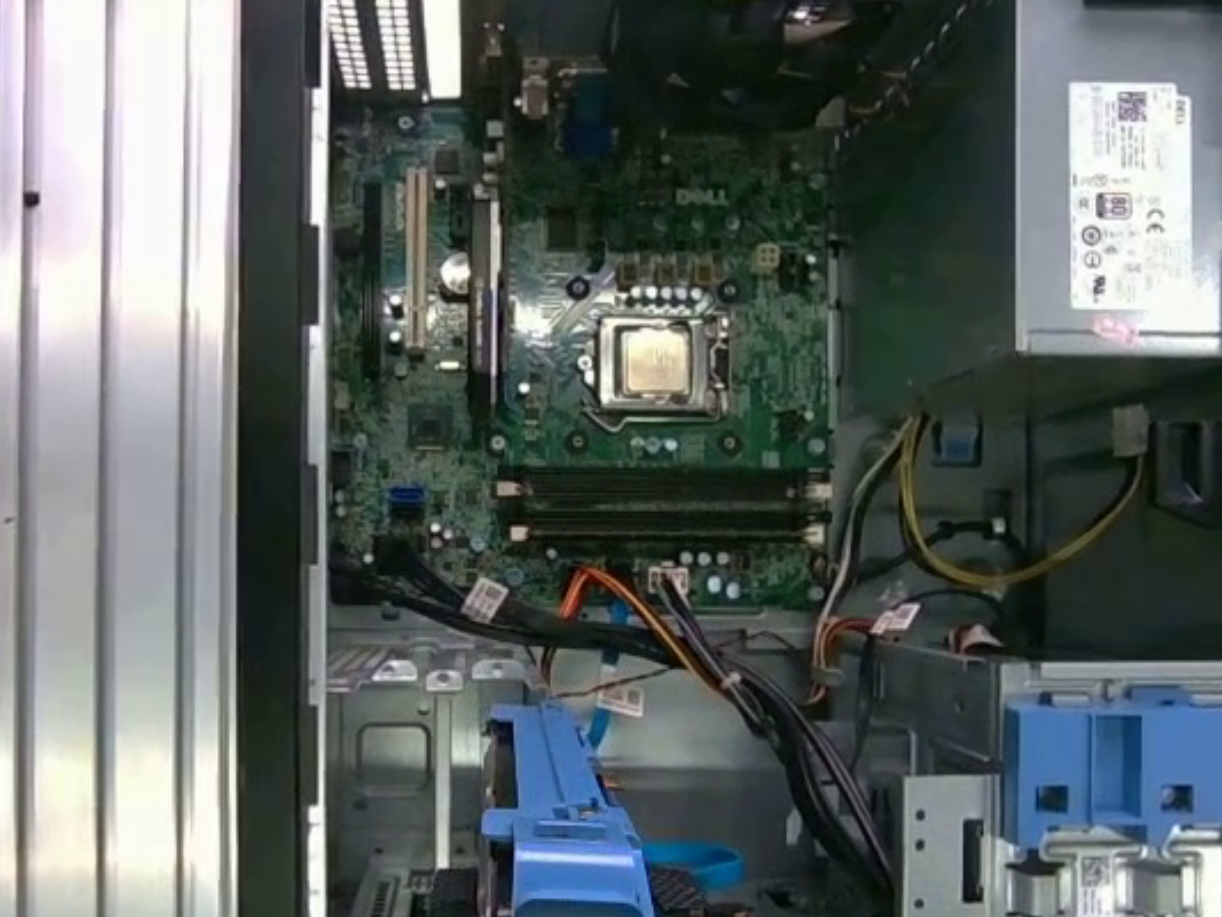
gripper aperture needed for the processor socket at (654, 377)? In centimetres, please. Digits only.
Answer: 5.6
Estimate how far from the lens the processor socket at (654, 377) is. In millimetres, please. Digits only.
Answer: 443
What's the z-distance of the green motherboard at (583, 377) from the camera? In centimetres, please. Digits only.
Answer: 44.5
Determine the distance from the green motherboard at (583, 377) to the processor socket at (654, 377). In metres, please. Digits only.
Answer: 0.035
